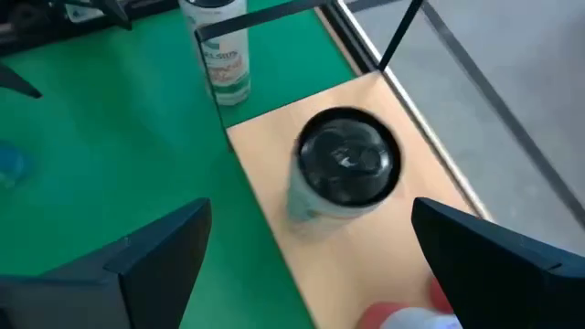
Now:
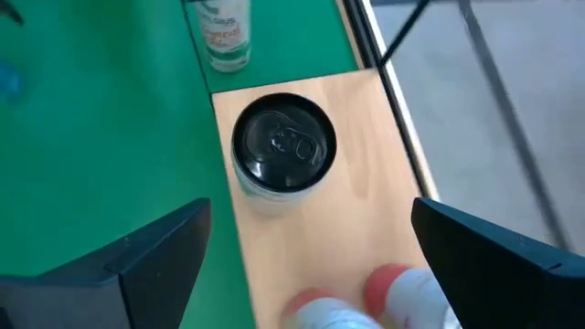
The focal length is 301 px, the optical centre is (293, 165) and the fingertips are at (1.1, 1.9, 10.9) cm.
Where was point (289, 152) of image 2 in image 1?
[357, 164]
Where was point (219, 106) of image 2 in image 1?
[237, 139]
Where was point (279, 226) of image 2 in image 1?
[326, 247]
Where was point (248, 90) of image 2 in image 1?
[260, 117]
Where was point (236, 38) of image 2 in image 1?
[239, 70]
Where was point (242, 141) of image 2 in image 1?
[305, 163]
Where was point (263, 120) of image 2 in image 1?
[321, 138]
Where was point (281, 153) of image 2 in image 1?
[350, 168]
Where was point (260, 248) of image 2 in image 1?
[313, 276]
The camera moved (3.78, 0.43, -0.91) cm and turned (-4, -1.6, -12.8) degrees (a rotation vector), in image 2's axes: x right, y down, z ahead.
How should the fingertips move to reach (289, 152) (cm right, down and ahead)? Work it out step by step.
In image 1: (357, 164)
Lens distortion: small
Without the rotation = (357, 164) rotated by (4, 1.6, 12.8) degrees = (367, 158)
Parallax in x = 367 − 289 = 78 px
Pixels from centre = 367 − 293 = 74 px
Depth = (focal length × move right − pixels from centre × move ahead) ÷ parallax = (301 × 3.78 − 74 × (-0.91)) ÷ 78 = (1137.78 − (-67.34)) ÷ 78 = 1205.12 ÷ 78 = 15.5 cm
Right of the camera = (x − centre x) × depth ÷ focal length = (289 − 293) × 15.5 ÷ 301 = -0.2 cm
Down from the camera = (y − centre y) × depth ÷ focal length = (152 − 165) × 15.5 ÷ 301 = -0.7 cm
From the fingertips = (right, down, depth) − fingertips = (-0.2, -0.7, 15.5) − (1.1, 1.9, 10.9) = (-1.3, -2.6, 4.6) cm
Between the fingers? no
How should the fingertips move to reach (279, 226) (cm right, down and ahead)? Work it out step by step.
In image 1: (326, 247)
Lens distortion: small
Without the rotation = (326, 247) rotated by (4, 1.6, 12.8) degrees = (317, 231)
Parallax in x = 317 − 279 = 38 px
Pixels from centre = 317 − 293 = 24 px
Depth = (focal length × move right − pixels from centre × move ahead) ÷ parallax = (301 × 3.78 − 24 × (-0.91)) ÷ 38 = (1137.78 − (-21.84)) ÷ 38 = 1159.62 ÷ 38 = 30.5 cm
Right of the camera = (x − centre x) × depth ÷ focal length = (279 − 293) × 30.5 ÷ 301 = -1.4 cm
Down from the camera = (y − centre y) × depth ÷ focal length = (226 − 165) × 30.5 ÷ 301 = 6.2 cm
From the fingertips = (right, down, depth) − fingertips = (-1.4, 6.2, 30.5) − (1.1, 1.9, 10.9) = (-2.5, 4.3, 19.6) cm
Between the fingers? no
